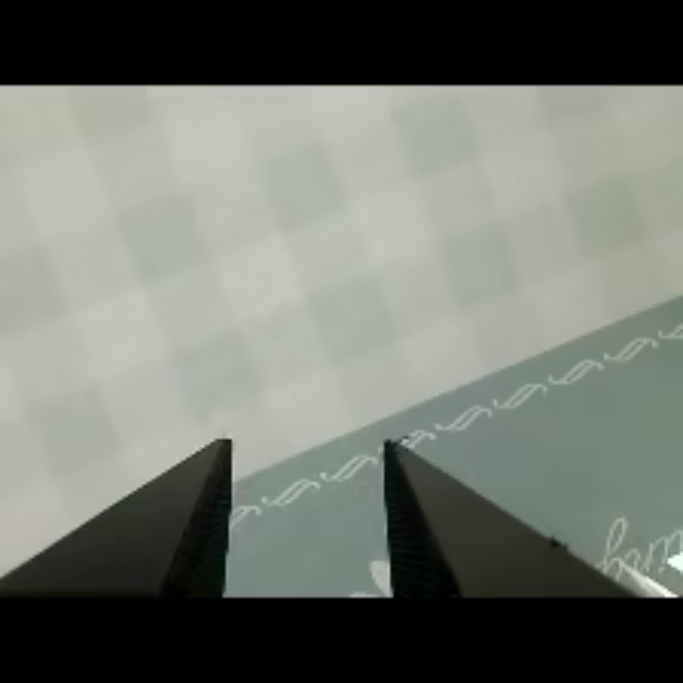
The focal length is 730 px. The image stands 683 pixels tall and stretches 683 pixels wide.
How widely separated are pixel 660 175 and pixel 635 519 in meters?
0.196

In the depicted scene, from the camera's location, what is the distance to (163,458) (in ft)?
1.273

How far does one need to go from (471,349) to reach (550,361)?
46 mm

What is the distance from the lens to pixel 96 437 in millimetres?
384

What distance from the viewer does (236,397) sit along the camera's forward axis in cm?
39.0

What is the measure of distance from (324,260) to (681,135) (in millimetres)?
214

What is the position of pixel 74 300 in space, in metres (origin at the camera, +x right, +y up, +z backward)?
(-0.126, 0.027, -0.379)

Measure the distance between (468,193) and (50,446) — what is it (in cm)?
26.0

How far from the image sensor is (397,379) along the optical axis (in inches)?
15.71

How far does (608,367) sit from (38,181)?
32.3cm

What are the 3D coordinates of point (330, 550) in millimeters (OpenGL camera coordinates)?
(7, -108, -400)

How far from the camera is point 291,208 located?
0.389 metres

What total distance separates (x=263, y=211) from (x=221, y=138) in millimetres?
44

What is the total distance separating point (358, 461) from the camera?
1.308 feet

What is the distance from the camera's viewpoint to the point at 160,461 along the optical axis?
1.273 feet

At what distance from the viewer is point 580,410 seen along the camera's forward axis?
41.1 cm

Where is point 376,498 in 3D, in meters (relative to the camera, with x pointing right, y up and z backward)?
(0.032, -0.079, -0.400)

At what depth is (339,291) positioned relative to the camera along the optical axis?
394 millimetres
